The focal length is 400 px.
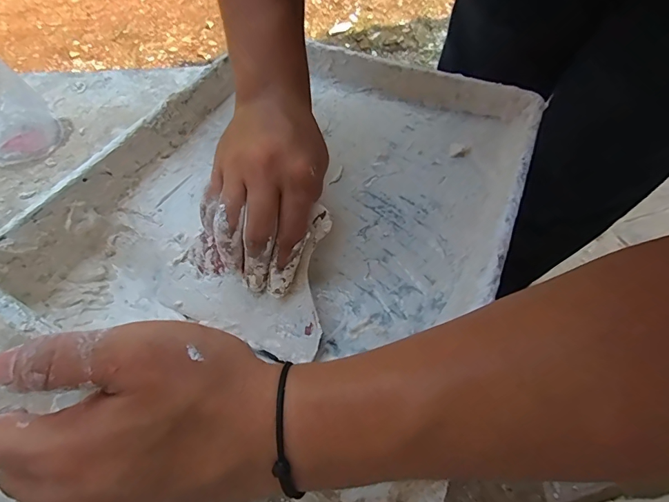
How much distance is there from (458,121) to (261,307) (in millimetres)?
248

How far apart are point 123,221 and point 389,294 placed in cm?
20.9

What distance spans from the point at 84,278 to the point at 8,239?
6.1cm

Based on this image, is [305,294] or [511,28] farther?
[511,28]

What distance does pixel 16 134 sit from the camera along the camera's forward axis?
35.3 cm

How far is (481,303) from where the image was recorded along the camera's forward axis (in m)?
0.231

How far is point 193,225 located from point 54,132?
0.204m

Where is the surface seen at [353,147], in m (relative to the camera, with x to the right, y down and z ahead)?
(0.014, -0.090, 0.355)

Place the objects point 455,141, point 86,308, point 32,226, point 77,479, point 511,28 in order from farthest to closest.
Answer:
point 511,28 > point 455,141 > point 86,308 > point 32,226 > point 77,479

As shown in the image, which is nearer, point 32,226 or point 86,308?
point 32,226

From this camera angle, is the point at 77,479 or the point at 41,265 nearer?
the point at 77,479

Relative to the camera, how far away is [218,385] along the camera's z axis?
0.421 ft

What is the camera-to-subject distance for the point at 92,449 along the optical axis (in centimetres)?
11.7

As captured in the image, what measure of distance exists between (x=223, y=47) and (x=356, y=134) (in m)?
1.306

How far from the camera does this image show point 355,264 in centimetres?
29.1

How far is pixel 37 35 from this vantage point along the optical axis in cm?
134.9

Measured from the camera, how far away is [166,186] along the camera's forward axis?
311mm

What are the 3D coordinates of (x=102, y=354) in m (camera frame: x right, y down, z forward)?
(-0.072, 0.032, 0.114)

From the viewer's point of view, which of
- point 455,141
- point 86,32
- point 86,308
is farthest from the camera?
point 86,32

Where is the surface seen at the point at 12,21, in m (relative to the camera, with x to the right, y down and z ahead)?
(-1.215, -0.867, 1.389)

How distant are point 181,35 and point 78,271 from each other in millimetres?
1475

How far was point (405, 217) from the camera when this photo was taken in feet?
1.030

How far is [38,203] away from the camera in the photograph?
0.766ft
